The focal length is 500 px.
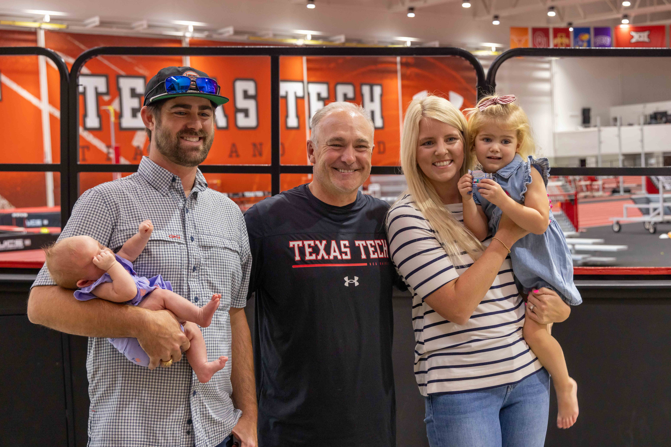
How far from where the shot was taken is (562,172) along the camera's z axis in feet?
8.73

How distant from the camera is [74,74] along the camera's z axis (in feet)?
8.71

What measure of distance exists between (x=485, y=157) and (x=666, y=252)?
7.02 m

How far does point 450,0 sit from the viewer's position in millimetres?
12148

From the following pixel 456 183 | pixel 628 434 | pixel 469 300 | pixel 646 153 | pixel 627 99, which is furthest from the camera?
pixel 627 99

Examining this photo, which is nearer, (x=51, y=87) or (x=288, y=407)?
(x=288, y=407)

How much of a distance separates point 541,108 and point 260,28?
9213mm

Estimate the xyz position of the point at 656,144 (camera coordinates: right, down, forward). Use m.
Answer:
(5.51, -1.36, 8.64)

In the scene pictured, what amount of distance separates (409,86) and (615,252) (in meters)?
3.94

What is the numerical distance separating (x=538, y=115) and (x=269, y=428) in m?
15.7

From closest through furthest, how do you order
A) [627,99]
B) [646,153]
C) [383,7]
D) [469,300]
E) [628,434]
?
[469,300], [628,434], [646,153], [383,7], [627,99]

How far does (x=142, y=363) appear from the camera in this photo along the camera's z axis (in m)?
1.41

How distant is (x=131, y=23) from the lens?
9.12m

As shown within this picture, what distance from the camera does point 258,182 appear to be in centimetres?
520

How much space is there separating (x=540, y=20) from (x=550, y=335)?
1576 centimetres

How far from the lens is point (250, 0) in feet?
34.8

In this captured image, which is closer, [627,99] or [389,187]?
[389,187]

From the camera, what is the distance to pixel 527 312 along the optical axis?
5.49 ft

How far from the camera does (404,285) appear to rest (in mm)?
1921

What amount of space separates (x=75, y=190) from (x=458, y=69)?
114 inches

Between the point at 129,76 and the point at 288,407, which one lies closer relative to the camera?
the point at 288,407

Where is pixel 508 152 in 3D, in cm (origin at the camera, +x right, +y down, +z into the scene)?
(61, -25, 179)

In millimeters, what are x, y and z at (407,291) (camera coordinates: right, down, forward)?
(371, 351, 2592)
